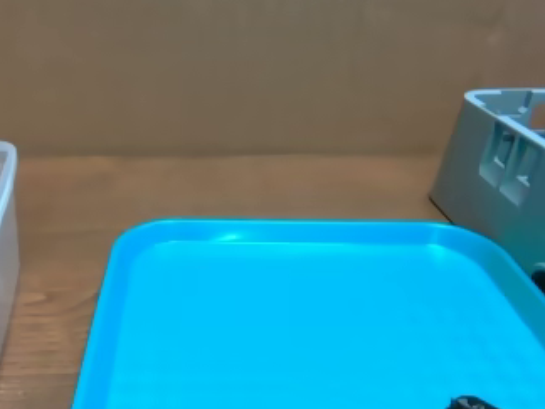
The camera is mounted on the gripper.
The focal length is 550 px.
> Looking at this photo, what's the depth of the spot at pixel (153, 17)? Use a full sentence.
Looking through the camera, the spot at pixel (153, 17) is about 55.3 centimeters away.
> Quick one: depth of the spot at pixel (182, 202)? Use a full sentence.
In this image, the depth of the spot at pixel (182, 202) is roughly 51.5 centimeters.
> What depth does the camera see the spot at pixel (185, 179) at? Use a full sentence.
The estimated depth of the spot at pixel (185, 179) from the camera is 56.1 centimeters.
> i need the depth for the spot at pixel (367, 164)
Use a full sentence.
From where the picture was taken, the spot at pixel (367, 164) is about 62.7 centimeters away.
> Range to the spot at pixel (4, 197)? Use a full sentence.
The image puts the spot at pixel (4, 197) at a depth of 29.3 centimeters.
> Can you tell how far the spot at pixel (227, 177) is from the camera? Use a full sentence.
The distance from the camera to the spot at pixel (227, 177) is 57.3 centimeters.
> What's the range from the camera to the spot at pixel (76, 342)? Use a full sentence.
Measured from the camera, the spot at pixel (76, 342) is 33.5 centimeters away.
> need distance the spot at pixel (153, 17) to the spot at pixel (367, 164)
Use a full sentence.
The distance separating the spot at pixel (153, 17) and the spot at pixel (367, 164) is roughly 27.7 centimeters.
